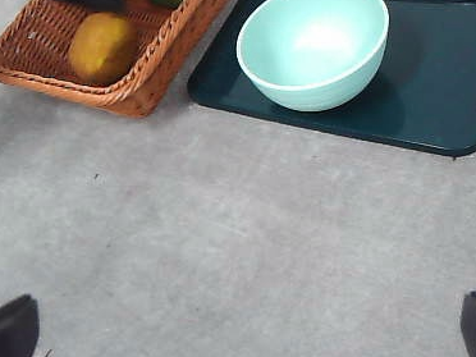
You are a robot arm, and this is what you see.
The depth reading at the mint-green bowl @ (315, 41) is 50 cm.
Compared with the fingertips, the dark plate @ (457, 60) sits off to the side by 17 cm to the right.
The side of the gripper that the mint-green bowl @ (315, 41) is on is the right.
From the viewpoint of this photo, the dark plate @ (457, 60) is 46 cm away.
